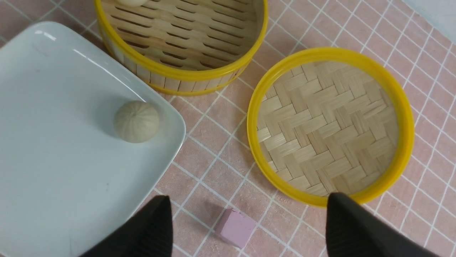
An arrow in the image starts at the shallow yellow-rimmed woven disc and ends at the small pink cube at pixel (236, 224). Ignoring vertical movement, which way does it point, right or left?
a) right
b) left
b)
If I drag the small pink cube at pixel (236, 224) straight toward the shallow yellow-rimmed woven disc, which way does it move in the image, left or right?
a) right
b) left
a)
